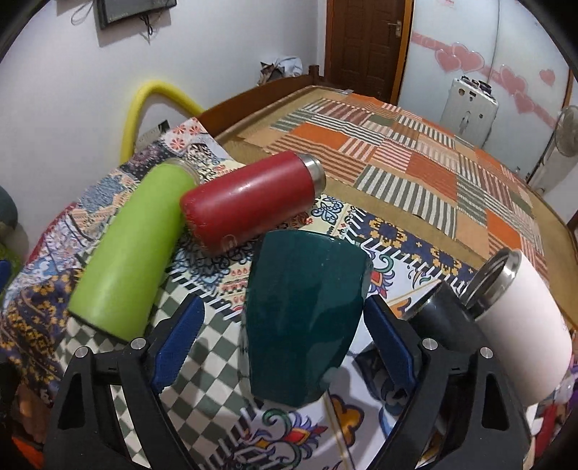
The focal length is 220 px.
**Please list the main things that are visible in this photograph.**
Coloured cylindrical objects, patterned cloths, gripper fingers, a door, a fan and a yellow curved tube.

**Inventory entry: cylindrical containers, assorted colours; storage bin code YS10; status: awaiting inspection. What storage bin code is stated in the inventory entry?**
YS10

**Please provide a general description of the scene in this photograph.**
The photograph shows an indoor room in which several cylindrical objects of different colours lie on a patterned, patchwork-style cloth. Dark gripper fingers extend from the bottom edge of the view. A surface with a striped and checked cover, a brown door and a pale wall panel decorated with pink hearts are visible in the background.

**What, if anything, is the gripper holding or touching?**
No firm grasp is evident; a dark teal cylindrical object is between its open fingers.

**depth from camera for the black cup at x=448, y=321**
8.9 centimeters

